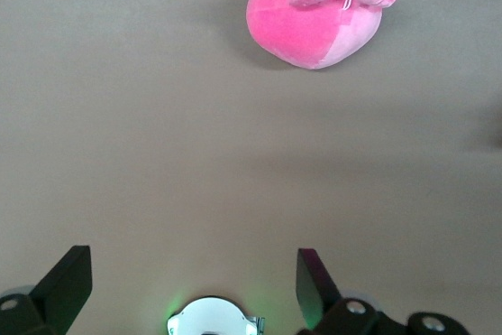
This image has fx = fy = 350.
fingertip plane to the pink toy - 278 mm
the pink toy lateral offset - right 130 mm
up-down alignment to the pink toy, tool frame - up 194 mm
